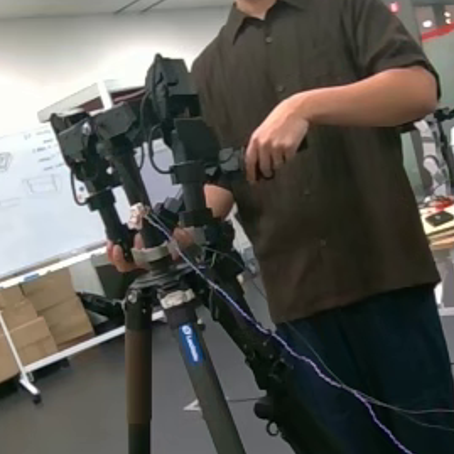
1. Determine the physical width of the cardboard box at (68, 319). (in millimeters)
approximately 254 mm
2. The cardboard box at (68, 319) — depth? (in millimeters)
approximately 4713 mm
